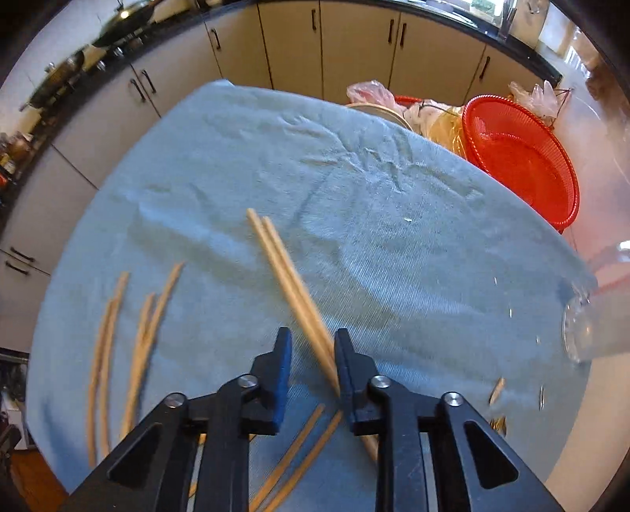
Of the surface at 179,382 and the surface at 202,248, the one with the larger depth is the surface at 202,248.
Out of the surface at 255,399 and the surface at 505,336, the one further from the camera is the surface at 505,336.
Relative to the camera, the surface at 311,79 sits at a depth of 103 cm.
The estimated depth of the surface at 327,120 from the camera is 22 cm.
